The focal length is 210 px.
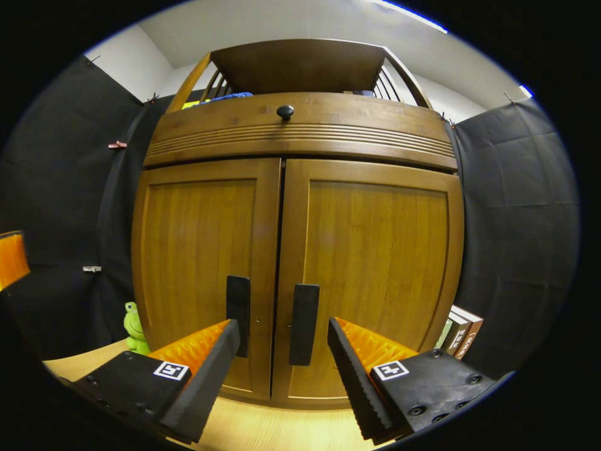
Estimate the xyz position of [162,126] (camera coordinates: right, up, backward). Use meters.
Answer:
(-0.281, 0.239, -0.299)

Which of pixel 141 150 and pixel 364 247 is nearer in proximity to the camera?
pixel 364 247

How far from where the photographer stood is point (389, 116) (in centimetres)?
27.5

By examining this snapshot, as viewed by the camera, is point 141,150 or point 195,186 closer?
point 195,186

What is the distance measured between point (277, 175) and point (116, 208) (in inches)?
27.43

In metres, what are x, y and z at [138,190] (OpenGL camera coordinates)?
(-0.298, 0.077, -0.281)

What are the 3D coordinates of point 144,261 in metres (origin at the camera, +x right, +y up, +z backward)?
(-0.274, -0.071, -0.273)

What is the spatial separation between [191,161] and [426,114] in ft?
1.444

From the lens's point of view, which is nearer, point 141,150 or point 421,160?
point 421,160

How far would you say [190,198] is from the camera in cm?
27.7

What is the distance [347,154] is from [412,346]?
358mm

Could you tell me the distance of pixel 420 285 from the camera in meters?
0.244

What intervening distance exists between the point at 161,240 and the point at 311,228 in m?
0.243

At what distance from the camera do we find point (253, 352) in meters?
0.251

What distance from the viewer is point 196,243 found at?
270mm

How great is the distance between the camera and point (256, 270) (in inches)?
10.23

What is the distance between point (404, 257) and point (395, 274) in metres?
0.028

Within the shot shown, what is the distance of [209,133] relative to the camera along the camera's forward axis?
0.288m

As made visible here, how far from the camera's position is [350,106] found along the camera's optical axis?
0.926ft

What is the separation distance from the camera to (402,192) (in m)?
0.256

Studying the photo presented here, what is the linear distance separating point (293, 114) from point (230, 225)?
0.225m
